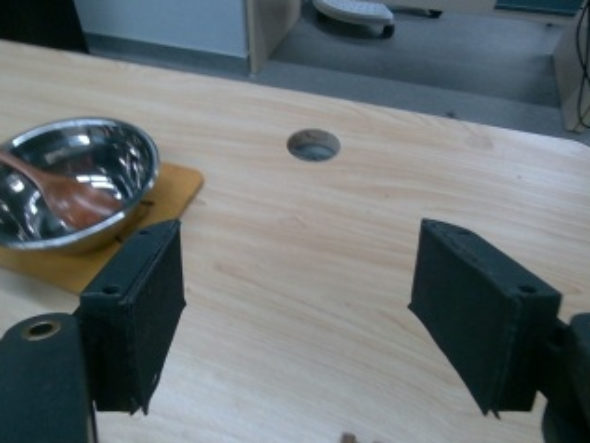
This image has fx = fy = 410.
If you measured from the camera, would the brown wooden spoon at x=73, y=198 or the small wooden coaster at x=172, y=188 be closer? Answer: The brown wooden spoon.
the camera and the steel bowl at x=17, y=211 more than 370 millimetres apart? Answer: No.
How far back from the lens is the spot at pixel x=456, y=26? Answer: Around 192.1 centimetres.
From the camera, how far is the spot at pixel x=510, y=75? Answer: Around 164.6 centimetres.
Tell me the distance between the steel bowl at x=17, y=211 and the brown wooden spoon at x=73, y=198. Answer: Around 4.6 centimetres.
